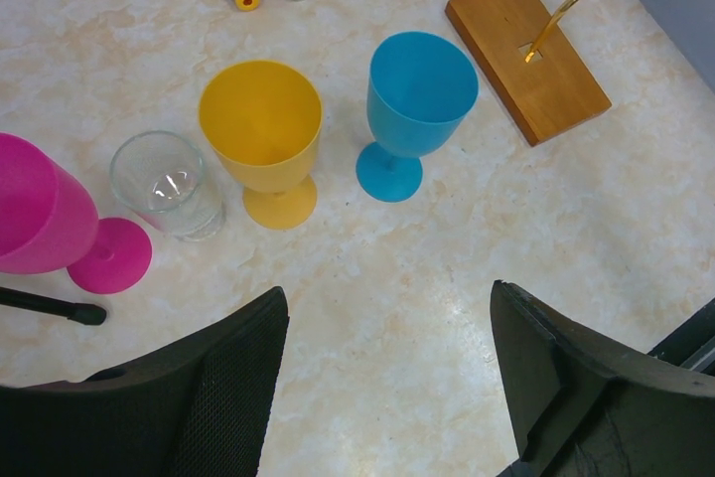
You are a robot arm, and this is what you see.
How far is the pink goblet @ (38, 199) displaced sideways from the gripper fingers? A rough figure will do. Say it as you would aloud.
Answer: left: twenty-six centimetres
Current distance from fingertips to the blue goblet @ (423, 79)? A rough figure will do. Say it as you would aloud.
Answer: twenty-eight centimetres
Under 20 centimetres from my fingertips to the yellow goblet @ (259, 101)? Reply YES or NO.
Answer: NO
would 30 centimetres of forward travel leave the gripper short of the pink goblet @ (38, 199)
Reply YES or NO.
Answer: NO
